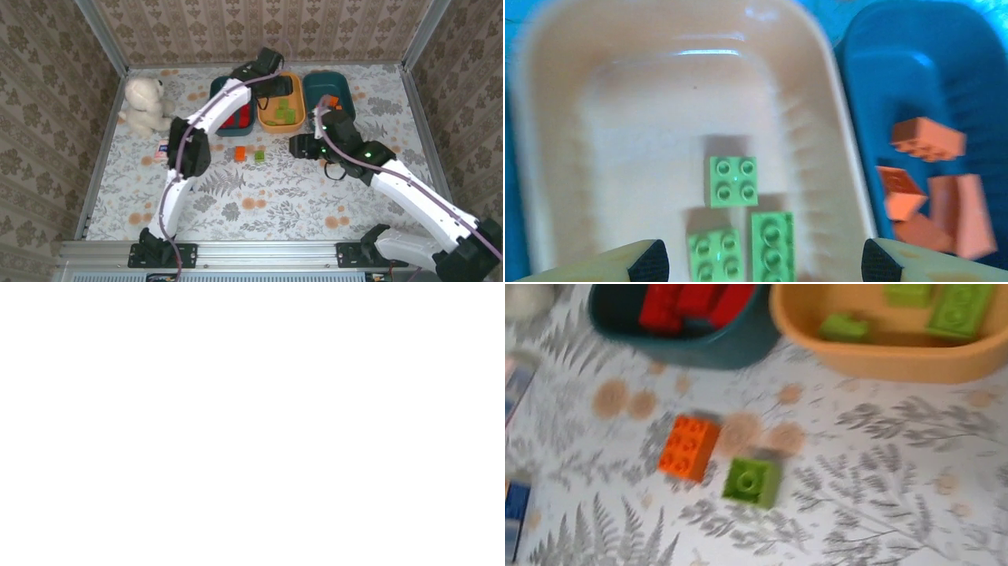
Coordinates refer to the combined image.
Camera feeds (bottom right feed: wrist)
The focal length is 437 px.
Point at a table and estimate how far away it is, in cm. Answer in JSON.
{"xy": [898, 522], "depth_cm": 28.3}
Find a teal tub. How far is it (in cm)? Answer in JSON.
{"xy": [730, 352], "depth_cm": 32.5}
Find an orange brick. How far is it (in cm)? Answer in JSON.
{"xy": [688, 447], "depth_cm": 33.5}
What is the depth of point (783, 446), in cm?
32.9
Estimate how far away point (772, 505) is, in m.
0.314
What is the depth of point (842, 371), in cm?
31.4
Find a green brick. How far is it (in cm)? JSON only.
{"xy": [751, 480], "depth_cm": 31.2}
